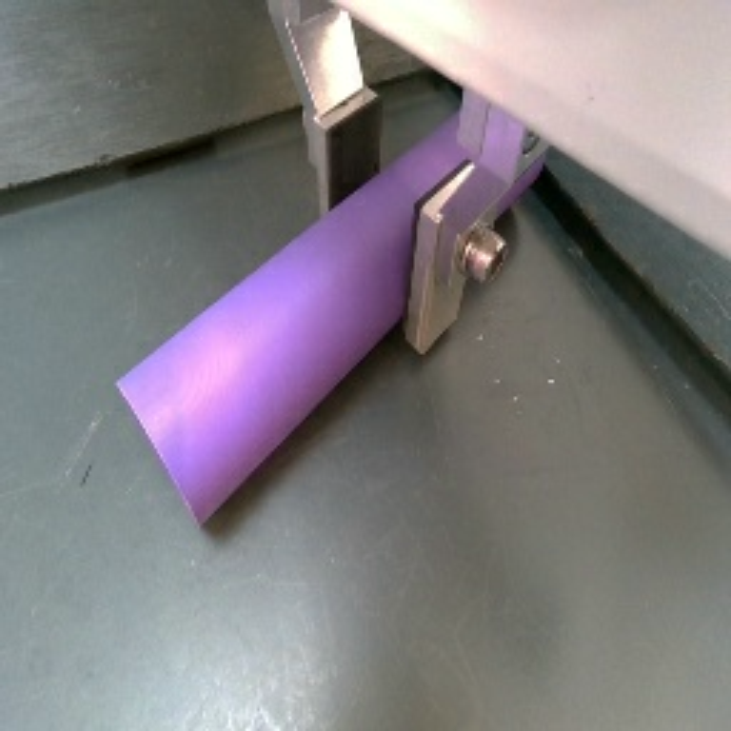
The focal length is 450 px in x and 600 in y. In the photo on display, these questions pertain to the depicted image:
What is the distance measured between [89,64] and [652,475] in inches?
8.74

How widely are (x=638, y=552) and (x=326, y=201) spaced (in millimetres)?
123

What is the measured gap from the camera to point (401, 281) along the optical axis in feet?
0.455

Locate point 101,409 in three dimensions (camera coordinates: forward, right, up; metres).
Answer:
(0.133, -0.077, -0.009)

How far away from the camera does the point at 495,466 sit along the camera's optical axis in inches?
5.02

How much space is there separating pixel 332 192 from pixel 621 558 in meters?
0.119

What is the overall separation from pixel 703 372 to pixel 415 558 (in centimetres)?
10.3

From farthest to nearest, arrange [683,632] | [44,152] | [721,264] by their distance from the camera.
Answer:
[44,152] → [721,264] → [683,632]

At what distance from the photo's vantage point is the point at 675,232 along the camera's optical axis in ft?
0.469

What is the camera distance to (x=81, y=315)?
0.150m

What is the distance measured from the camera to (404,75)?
21.1 cm

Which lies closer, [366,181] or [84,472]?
[84,472]

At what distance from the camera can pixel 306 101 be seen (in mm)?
139

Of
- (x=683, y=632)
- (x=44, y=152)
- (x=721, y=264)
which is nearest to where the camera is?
(x=683, y=632)

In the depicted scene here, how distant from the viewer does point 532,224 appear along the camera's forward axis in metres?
0.176

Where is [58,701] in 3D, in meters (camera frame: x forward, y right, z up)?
(0.099, -0.066, -0.055)

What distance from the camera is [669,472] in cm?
12.7

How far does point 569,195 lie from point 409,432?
0.316 feet

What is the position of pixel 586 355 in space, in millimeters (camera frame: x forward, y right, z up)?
(147, 76, 3)

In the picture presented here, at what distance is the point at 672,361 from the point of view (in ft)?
0.477

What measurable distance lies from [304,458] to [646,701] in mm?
93

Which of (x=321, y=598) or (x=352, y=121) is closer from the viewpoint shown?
(x=321, y=598)

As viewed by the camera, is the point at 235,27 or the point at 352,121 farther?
the point at 235,27
